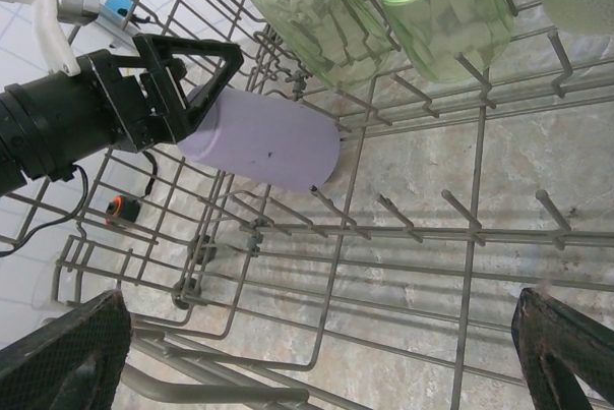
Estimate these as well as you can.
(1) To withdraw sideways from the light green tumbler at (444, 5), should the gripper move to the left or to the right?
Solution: Left.
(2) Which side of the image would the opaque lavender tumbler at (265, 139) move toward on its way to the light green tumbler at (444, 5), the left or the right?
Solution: Right.
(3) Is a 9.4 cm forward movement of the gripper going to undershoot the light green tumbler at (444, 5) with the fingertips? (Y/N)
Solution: Y.
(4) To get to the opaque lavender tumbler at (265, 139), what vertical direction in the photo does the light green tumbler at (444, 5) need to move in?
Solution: Down.
